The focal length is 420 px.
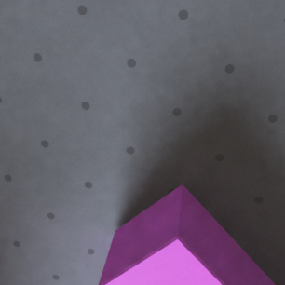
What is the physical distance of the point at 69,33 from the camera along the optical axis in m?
0.16

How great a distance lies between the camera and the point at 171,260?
0.15 meters

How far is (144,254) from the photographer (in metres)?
0.15

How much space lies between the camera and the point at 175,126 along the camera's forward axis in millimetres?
167

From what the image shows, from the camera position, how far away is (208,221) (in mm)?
173

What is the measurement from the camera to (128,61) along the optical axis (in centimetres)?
15.8

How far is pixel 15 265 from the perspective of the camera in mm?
208
